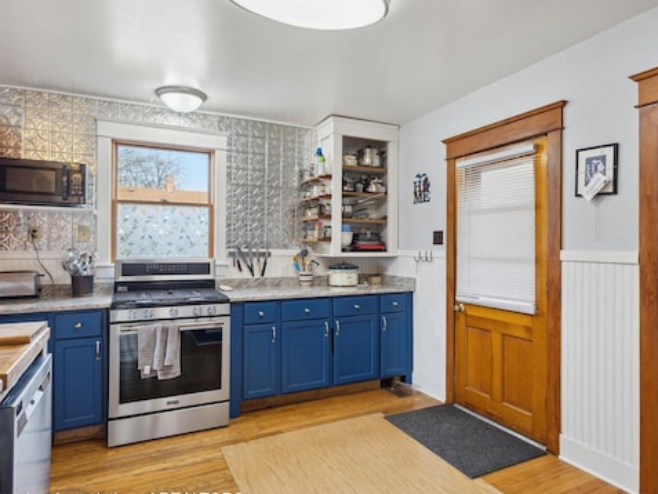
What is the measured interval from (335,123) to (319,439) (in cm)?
264

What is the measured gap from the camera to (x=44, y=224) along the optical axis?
132 inches

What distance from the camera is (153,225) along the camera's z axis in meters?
3.78

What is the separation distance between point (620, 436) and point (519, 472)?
0.58 m

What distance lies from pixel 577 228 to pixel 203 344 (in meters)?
2.60

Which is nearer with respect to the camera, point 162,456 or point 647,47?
point 647,47

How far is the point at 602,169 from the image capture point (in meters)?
2.41

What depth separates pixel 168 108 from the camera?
3.61 meters

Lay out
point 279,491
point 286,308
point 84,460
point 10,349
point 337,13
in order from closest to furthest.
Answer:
1. point 10,349
2. point 337,13
3. point 279,491
4. point 84,460
5. point 286,308

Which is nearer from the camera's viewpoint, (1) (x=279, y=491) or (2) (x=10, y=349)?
(2) (x=10, y=349)

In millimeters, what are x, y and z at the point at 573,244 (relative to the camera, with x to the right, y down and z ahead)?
(1463, -15, 2592)

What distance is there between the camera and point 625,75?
2292 mm

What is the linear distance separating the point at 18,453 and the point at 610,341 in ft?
8.97

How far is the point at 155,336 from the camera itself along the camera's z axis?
9.85 feet

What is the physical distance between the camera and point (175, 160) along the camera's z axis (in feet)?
12.7

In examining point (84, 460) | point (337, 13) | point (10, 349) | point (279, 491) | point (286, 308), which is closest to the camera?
point (10, 349)

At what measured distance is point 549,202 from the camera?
2703 mm

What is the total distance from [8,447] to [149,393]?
5.74ft

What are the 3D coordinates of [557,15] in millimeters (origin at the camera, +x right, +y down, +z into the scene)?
(1187, -1200, 2199)

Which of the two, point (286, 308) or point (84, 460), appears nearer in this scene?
point (84, 460)

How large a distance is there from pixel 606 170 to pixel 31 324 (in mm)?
3013

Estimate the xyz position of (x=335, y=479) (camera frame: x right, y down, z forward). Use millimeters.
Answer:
(38, 1284, 2443)

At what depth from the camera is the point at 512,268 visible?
306 cm
